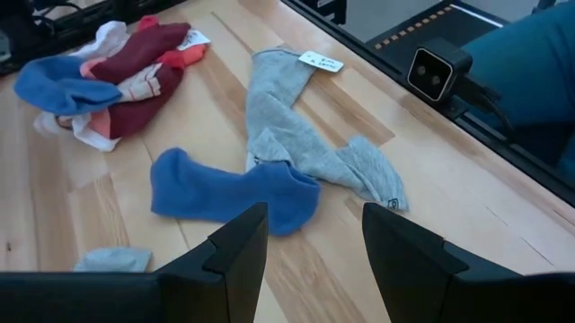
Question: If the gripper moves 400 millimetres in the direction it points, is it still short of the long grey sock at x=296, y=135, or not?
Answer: no

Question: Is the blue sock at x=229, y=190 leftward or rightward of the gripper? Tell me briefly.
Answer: Hmm, left.

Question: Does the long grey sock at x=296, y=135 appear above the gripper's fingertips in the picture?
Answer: Yes.

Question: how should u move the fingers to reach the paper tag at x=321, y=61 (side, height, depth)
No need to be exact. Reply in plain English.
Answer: 26 millimetres right, 52 millimetres up and 277 millimetres forward in the hand's frame.

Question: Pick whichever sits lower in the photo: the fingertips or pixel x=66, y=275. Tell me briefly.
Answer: Pixel x=66, y=275 is lower in the photo.

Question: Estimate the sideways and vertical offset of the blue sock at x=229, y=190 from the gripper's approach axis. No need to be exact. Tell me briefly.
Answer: Move the gripper 63 millimetres left and 52 millimetres down.

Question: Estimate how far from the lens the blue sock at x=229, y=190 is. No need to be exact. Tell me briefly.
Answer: Around 251 millimetres.

